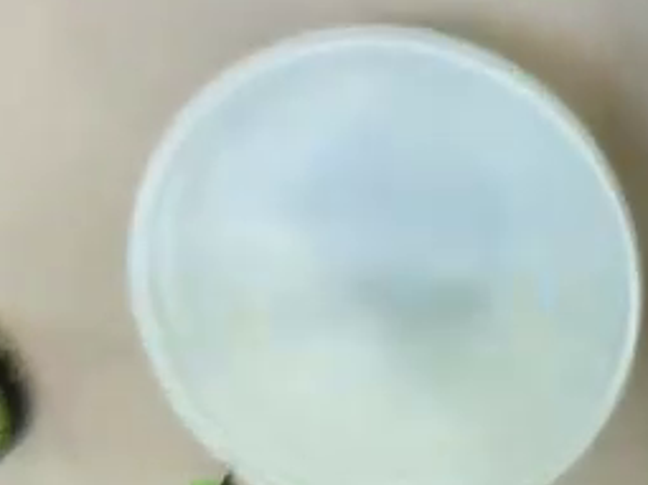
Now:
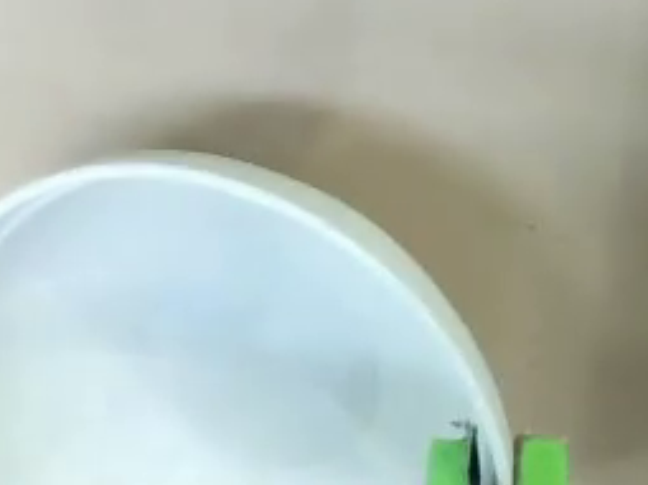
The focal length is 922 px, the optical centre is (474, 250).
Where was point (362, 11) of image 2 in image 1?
out of view
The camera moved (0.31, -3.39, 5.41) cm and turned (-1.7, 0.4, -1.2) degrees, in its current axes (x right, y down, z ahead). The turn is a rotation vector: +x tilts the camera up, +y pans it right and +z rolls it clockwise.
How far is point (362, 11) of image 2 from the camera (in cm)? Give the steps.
In image 1: out of view, so can't triangulate
Estimated depth ≈ 16.6 cm
